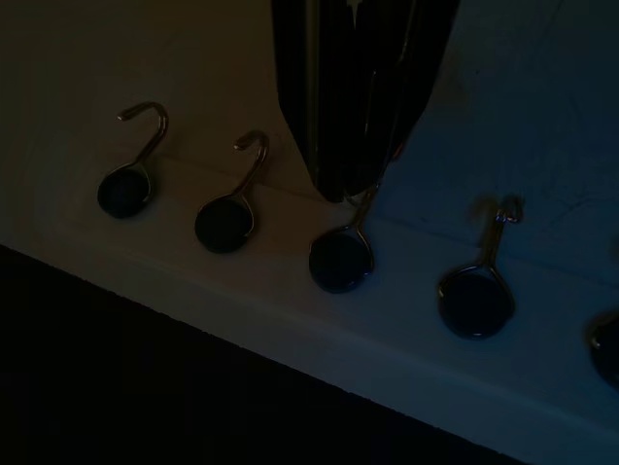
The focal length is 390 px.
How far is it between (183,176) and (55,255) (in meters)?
0.066

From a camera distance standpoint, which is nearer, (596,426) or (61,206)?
(596,426)

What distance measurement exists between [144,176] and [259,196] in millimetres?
52

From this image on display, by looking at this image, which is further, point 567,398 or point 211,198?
point 211,198

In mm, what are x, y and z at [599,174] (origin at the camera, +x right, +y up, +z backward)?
(104, 21, -138)

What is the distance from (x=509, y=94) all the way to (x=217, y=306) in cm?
14.1

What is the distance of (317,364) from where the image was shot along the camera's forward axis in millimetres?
136

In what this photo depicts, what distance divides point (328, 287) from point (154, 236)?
0.247 feet

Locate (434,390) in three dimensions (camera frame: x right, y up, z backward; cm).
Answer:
(4.2, -5.2, -12.6)

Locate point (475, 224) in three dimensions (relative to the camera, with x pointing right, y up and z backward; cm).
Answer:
(5.9, 0.3, -13.7)

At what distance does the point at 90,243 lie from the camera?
16.3 cm

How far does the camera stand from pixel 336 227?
0.144m

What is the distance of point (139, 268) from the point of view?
6.13 inches

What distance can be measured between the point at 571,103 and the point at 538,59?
0.076 feet

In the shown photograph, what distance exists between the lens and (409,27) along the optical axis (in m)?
0.066

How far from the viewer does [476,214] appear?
0.138 m

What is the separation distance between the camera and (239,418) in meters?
0.137

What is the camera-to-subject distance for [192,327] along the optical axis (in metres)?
0.147

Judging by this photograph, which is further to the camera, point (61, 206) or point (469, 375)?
point (61, 206)

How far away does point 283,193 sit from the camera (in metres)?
0.152

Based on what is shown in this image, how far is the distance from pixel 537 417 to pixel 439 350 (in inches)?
1.37
